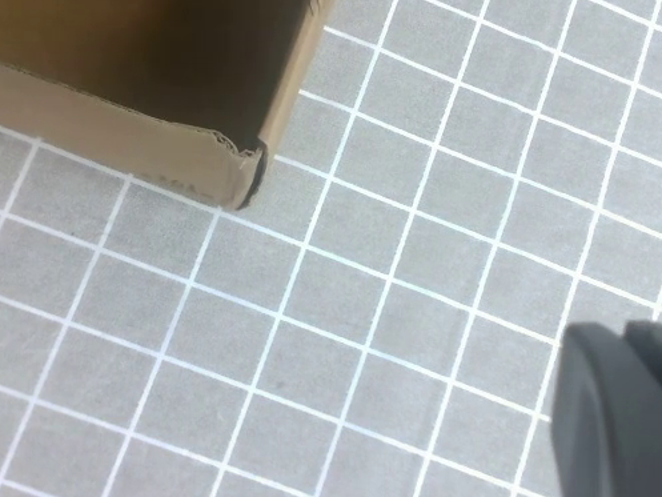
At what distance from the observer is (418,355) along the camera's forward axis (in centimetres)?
41.9

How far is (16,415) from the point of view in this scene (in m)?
0.380

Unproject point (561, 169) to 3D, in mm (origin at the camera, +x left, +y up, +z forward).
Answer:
(-127, 44, 448)

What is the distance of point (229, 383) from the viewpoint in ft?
1.311

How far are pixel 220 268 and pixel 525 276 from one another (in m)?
0.163

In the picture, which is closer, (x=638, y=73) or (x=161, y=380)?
(x=161, y=380)

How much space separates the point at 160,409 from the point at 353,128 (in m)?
0.177

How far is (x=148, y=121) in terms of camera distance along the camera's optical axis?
11.05 inches

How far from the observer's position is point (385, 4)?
445 millimetres

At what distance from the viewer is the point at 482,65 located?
450mm

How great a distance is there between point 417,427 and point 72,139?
22.0 centimetres

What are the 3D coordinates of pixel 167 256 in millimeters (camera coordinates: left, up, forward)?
(83, -4, 403)

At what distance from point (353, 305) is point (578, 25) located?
0.209 metres

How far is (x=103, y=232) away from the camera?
15.73 inches

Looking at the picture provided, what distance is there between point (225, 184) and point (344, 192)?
97mm

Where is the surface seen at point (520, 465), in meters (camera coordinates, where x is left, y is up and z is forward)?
(-0.097, -0.112, 0.420)

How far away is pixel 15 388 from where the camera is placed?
1.252 feet

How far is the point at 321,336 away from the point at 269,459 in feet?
0.215

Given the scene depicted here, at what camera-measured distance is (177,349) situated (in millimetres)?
398

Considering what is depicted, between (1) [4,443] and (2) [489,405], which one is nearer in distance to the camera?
(1) [4,443]

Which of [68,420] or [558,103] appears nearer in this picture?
[68,420]
